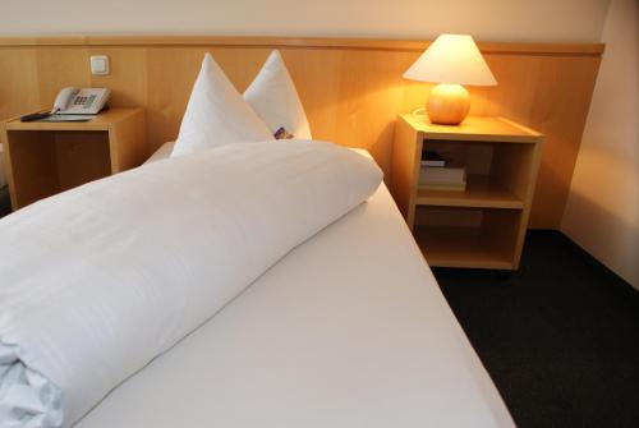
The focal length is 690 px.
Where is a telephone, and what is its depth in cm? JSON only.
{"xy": [81, 101], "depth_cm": 271.5}
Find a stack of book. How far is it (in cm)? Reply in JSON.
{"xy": [440, 174], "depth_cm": 271.7}
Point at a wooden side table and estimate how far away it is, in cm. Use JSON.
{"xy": [483, 197], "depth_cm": 263.8}
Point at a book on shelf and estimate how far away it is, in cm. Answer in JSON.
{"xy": [442, 175], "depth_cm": 271.7}
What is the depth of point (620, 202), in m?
2.702
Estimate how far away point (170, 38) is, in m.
2.778
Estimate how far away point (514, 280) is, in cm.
272.2
